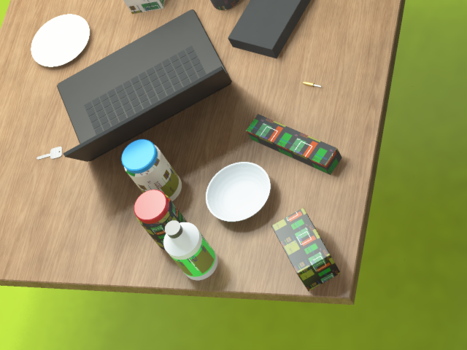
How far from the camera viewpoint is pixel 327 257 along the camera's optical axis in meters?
2.151

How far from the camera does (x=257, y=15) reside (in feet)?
8.335

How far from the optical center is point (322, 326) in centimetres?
296.1

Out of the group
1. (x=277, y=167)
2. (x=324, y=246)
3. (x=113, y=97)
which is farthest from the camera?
(x=113, y=97)

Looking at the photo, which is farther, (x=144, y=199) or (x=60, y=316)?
(x=60, y=316)

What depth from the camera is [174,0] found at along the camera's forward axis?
2.688 m

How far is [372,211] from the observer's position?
3078mm

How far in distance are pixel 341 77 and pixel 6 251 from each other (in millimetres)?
763

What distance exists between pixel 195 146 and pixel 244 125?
109 millimetres

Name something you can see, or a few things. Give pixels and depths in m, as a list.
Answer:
- laptop (141, 85): 2.576 m
- bottle (190, 250): 2.213 m

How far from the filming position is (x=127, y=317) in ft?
10.363

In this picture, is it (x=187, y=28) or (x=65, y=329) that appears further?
(x=65, y=329)

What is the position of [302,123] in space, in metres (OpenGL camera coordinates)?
(0.136, 0.101, -2.404)

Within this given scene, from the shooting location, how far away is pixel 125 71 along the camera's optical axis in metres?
2.612

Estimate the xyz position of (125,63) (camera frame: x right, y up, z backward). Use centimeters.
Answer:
(-23.1, 23.9, -262.3)

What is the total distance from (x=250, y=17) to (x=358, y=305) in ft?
2.662

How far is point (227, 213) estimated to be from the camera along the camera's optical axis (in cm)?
234.5

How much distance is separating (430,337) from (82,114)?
970 mm
